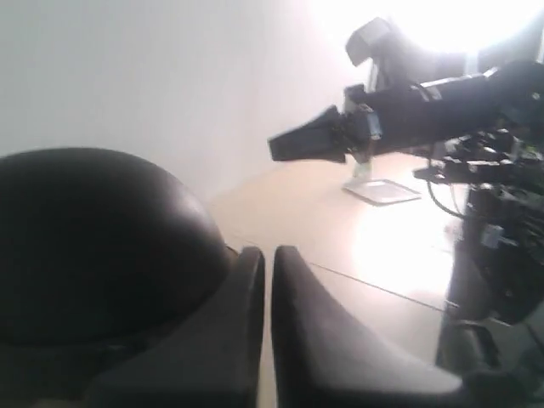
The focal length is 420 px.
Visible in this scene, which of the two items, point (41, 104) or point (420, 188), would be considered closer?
point (41, 104)

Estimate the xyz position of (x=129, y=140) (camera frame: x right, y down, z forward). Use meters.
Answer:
(-0.299, -0.094, 0.893)

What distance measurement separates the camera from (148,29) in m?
0.841

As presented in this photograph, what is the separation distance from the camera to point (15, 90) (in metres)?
0.682

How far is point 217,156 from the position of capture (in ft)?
3.826

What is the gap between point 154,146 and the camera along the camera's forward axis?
37.63 inches

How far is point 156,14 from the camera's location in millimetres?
846

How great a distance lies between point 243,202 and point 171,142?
0.296m

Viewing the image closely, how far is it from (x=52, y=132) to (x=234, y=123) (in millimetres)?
528

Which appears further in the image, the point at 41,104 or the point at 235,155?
the point at 235,155

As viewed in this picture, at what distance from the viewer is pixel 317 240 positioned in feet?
3.290

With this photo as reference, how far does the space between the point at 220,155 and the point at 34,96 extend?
1.776 feet

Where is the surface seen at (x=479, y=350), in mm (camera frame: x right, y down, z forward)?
(243, 192, 490)

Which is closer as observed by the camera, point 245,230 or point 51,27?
point 51,27

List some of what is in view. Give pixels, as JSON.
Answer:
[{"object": "flat white plate", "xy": [383, 188]}]

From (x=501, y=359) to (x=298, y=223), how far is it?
0.651 meters

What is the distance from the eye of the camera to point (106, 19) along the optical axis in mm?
766

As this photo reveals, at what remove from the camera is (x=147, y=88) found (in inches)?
34.94
